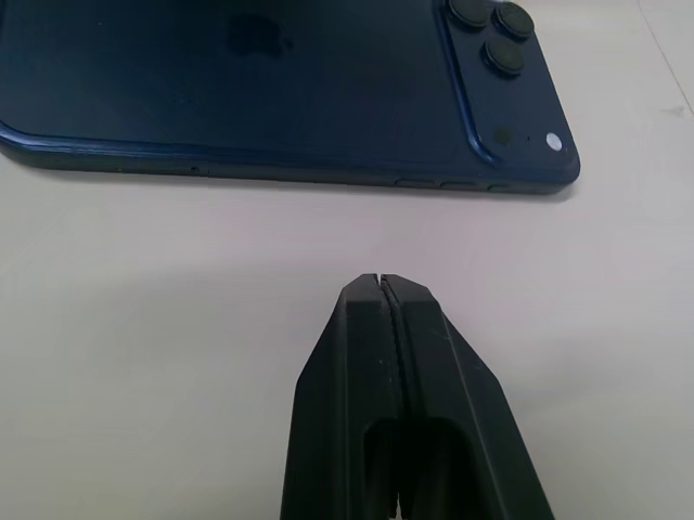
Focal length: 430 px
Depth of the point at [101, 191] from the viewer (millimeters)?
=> 99 mm or so.
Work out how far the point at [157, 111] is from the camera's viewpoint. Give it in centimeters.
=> Its depth is about 10.4 cm.
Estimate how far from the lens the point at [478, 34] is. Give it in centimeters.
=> Its depth is about 15.4 cm.
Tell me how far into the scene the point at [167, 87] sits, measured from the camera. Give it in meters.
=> Depth: 0.107 m.
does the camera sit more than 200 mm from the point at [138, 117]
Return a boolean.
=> false
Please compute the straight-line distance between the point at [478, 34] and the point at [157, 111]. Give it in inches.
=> Close to 4.6 in.
